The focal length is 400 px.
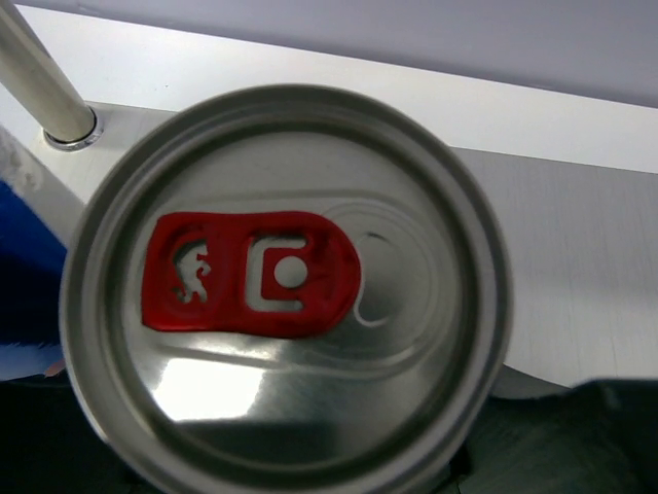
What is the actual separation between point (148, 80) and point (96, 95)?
0.040 m

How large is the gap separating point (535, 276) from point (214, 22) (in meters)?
0.301

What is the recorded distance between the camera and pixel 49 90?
0.604 ft

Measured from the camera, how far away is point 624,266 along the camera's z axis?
19.8cm

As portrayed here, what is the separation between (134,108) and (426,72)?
0.725ft

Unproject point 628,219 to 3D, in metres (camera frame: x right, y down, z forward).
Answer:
(0.158, -0.016, 0.208)

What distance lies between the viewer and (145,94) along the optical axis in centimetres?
30.3

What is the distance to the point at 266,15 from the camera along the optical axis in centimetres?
30.8

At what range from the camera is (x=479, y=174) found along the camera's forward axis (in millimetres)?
216

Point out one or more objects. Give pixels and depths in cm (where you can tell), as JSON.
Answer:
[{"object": "held can", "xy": [283, 288]}, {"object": "leg", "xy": [41, 77], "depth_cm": 17.8}]

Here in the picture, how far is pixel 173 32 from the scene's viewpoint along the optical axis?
1.077ft

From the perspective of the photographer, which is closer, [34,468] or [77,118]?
[34,468]

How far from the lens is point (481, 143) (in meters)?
0.294

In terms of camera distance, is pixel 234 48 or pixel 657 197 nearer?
pixel 657 197

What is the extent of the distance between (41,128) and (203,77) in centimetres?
13.2

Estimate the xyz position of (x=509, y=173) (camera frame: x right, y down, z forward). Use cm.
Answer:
(9.8, -4.1, 21.7)

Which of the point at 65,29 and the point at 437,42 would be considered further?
the point at 65,29

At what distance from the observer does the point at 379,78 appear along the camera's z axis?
317 millimetres
